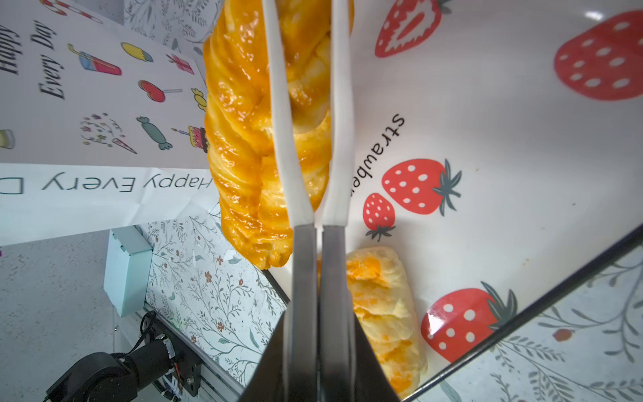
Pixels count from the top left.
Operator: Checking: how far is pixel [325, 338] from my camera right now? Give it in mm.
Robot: 64
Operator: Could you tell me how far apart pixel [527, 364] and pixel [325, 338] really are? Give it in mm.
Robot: 207
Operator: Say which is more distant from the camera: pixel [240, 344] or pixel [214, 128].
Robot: pixel [240, 344]
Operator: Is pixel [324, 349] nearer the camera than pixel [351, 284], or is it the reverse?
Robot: pixel [324, 349]
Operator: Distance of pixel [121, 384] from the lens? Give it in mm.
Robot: 352
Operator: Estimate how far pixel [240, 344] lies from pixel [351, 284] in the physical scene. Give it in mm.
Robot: 255
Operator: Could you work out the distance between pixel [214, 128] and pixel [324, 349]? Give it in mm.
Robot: 114
